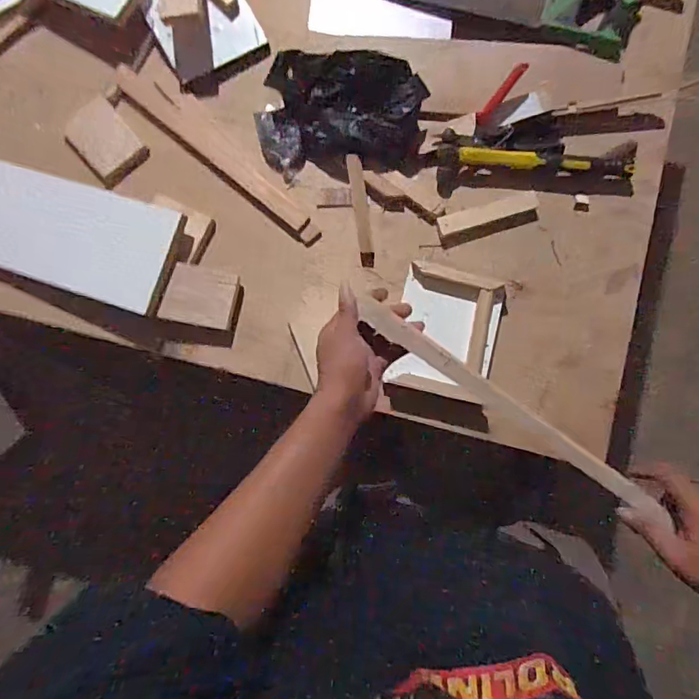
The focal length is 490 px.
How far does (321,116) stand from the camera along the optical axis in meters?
0.694

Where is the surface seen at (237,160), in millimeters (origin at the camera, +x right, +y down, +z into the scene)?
(-164, -281, 725)

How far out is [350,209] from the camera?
70.7 cm

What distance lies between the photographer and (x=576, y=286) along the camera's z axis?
683 mm

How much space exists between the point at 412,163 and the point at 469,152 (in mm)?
85

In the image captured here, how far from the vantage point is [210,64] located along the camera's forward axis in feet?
2.389

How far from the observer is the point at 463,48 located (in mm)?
642

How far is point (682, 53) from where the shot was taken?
0.668 m

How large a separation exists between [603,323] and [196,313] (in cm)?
58.1

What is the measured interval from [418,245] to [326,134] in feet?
0.681

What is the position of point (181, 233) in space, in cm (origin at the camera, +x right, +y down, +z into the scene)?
(-22.9, -16.2, 69.4)

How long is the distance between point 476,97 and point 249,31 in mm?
354

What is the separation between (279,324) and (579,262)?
0.442 metres

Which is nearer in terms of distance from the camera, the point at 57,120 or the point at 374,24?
the point at 374,24

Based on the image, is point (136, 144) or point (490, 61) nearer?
point (490, 61)

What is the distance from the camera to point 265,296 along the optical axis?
0.722 metres

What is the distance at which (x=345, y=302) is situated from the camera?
52.3 cm

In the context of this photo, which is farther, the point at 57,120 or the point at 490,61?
the point at 57,120

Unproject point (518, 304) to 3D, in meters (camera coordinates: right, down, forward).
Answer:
(0.246, -0.068, 0.695)

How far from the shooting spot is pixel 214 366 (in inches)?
28.32

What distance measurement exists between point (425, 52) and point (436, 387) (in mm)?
471
